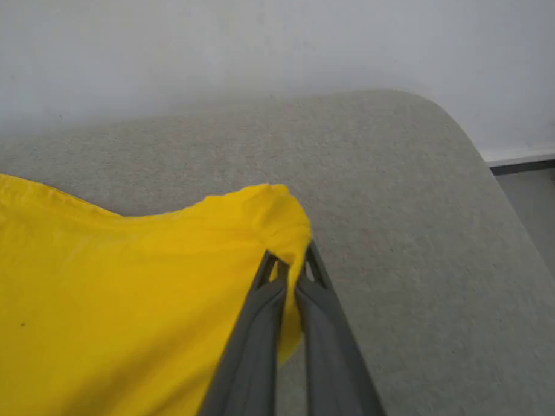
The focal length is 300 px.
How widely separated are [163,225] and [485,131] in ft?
1.822

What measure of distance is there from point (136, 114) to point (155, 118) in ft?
0.422

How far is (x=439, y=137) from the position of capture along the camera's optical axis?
0.870 ft

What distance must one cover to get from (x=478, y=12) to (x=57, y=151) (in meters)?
0.462

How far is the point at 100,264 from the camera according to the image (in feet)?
0.633

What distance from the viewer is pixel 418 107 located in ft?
0.951

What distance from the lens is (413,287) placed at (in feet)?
0.621

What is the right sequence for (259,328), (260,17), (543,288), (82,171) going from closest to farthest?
(259,328), (543,288), (82,171), (260,17)

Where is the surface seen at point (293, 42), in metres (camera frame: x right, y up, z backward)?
(0.018, 0.188, -0.334)

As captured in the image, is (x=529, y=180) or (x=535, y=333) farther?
(x=529, y=180)

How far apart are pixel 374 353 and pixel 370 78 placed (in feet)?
1.118

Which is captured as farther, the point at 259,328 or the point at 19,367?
the point at 19,367

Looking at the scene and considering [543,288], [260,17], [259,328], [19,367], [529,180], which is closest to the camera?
[259,328]

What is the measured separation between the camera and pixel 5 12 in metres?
0.273

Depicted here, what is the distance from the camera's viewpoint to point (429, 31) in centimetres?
33.5

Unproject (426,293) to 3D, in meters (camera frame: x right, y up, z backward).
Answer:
(0.096, -0.055, -0.187)

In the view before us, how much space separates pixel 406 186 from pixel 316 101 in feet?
0.417

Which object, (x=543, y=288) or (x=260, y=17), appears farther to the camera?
(x=260, y=17)

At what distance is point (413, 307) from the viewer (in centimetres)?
18.3

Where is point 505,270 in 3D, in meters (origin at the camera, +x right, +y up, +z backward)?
(0.159, -0.044, -0.198)

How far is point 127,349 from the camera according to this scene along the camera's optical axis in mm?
162

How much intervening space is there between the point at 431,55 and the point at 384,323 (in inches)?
13.71

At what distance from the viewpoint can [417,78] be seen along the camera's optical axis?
392mm
